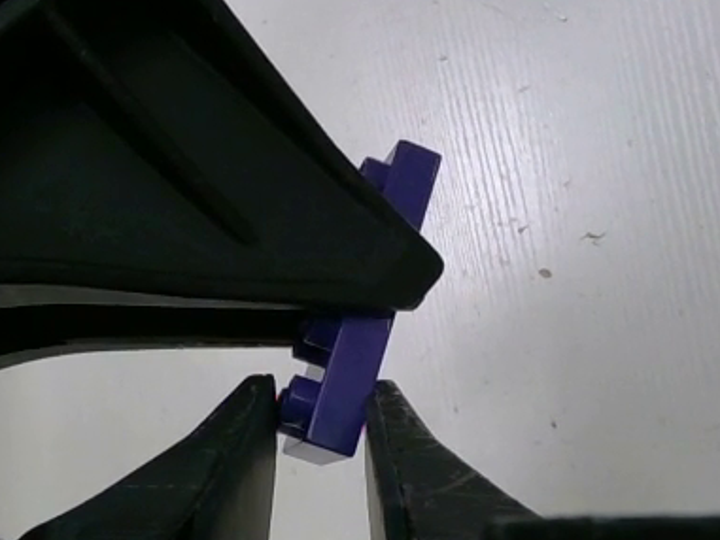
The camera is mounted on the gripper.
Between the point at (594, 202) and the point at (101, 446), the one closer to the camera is the point at (594, 202).
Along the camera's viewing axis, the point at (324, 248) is 5.2 in out.
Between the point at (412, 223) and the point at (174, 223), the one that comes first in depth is the point at (174, 223).
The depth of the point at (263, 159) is 5.2 in.
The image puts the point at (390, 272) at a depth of 5.3 in.
